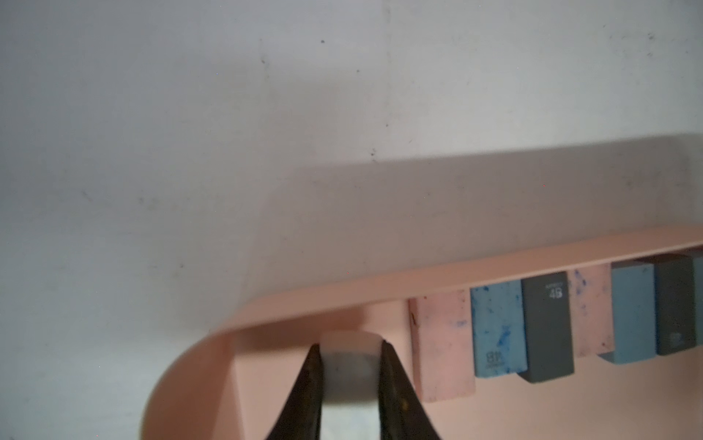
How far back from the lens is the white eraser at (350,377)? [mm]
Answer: 82 millimeters.
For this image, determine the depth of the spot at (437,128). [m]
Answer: 0.111 meters.
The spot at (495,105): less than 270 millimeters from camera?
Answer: Yes.
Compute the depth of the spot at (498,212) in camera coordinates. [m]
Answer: 0.118 meters.
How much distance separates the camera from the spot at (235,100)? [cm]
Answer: 9.7 centimeters.
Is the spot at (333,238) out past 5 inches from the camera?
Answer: No.
